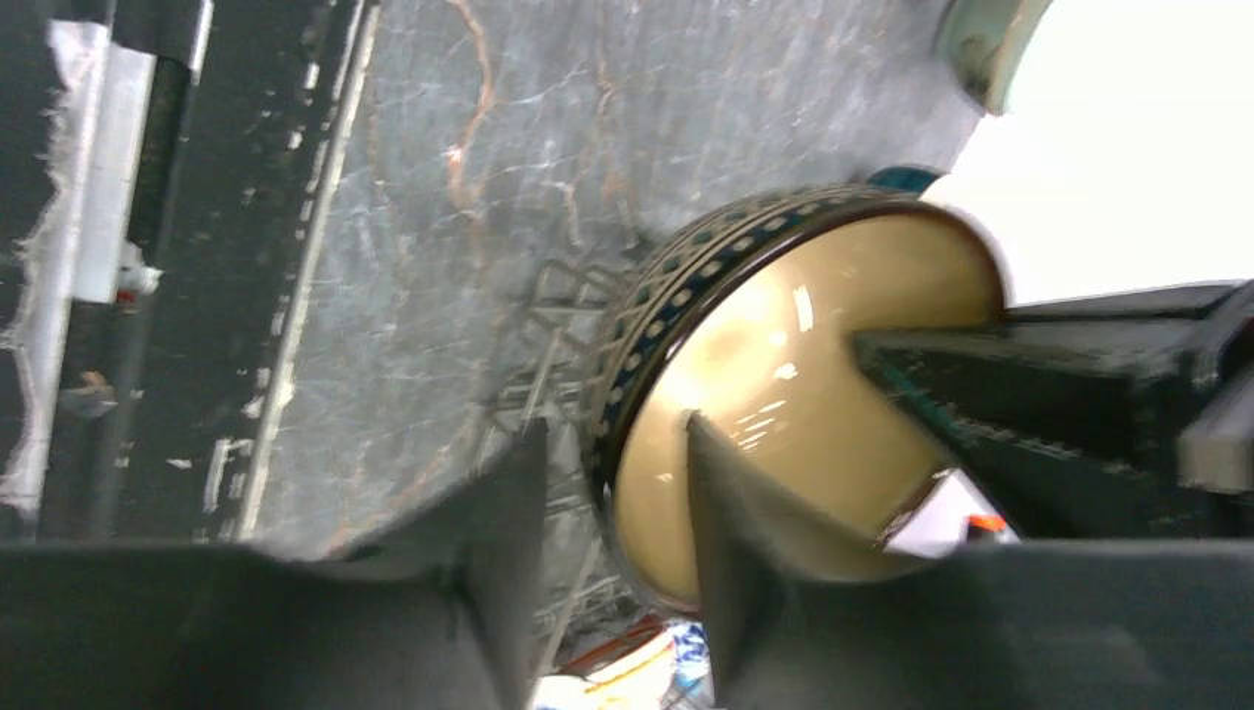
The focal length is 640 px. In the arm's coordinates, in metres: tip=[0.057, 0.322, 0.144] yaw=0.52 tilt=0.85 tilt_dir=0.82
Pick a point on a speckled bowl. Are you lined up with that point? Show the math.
Speckled bowl: at (808, 265)
Where the gripper would land if it went straight down: (332, 243)
Offset right in the image ~ 0.061 m
Offset up in the image ~ 0.022 m (measured in the arm's xy plane; from this camera angle, the point appears below the landing spot)
Image right, in the arm's axes = (cos(yaw), sin(yaw)) = (cos(0.52), sin(0.52)) = (0.868, 0.497)
Image up, in the arm's axes = (-sin(yaw), cos(yaw)) = (-0.497, 0.868)
Move = offset right * image right + offset up * image up = 0.061 * (0.868, 0.497) + 0.022 * (-0.497, 0.868) = (0.042, 0.049) m
Target = tip + move = (0.057, 0.322) + (0.042, 0.049) = (0.099, 0.371) m
Length of the move = sqrt(0.042**2 + 0.049**2) = 0.065 m
Lined up (within 0.02 m)? 0.065 >= 0.02, so no
